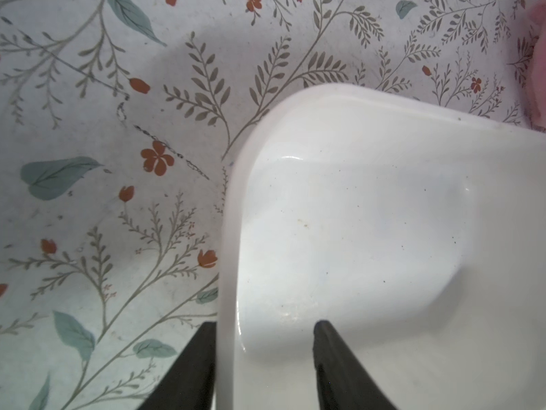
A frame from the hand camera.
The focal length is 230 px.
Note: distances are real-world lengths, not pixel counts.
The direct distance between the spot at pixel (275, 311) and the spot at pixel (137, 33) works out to 16.4 cm.
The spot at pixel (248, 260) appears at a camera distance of 13.8 cm.
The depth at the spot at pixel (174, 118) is 12.5 cm.
